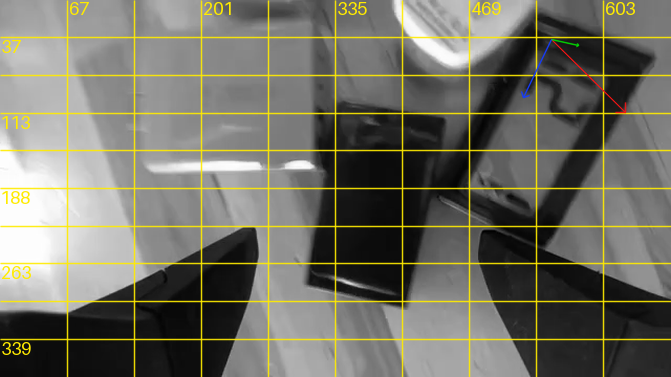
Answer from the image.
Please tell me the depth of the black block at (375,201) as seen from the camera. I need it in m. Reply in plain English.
From the lens, the black block at (375,201) is about 0.107 metres away.
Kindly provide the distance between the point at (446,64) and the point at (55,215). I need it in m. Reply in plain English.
In the real scene, the point at (446,64) and the point at (55,215) are separated by 0.169 metres, point to point.
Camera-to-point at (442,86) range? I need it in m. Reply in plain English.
The estimated depth of the point at (442,86) from the camera is 0.118 metres.
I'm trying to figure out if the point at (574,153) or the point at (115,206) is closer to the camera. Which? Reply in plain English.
Between the point at (574,153) and the point at (115,206), the one that comes first in depth is the point at (574,153).
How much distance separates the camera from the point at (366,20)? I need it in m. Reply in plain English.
The camera depth at the point at (366,20) is 0.121 metres.
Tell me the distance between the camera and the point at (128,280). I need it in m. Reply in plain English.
From the lens, the point at (128,280) is about 0.143 metres away.
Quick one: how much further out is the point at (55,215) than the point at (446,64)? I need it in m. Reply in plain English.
The distance from the camera to the point at (55,215) exceeds that to the point at (446,64) by 0.059 metres.
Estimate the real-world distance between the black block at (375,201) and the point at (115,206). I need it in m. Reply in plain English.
The vector from the black block at (375,201) to the point at (115,206) has a length of 0.112 metres.
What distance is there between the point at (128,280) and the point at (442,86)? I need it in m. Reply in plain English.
Taking depth into account, the point at (128,280) and the point at (442,86) are 0.148 metres apart.
